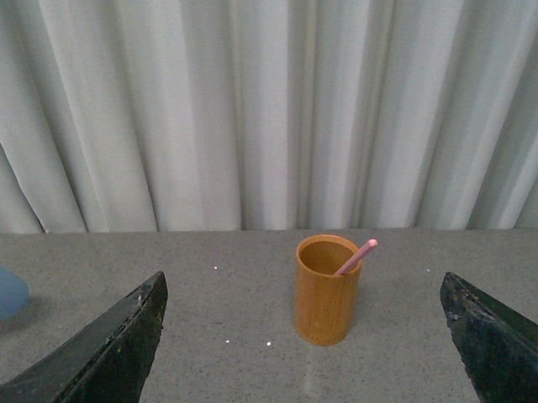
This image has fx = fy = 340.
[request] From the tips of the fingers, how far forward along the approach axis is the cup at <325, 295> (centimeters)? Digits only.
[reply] 21.5
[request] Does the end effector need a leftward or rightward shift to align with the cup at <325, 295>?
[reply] right
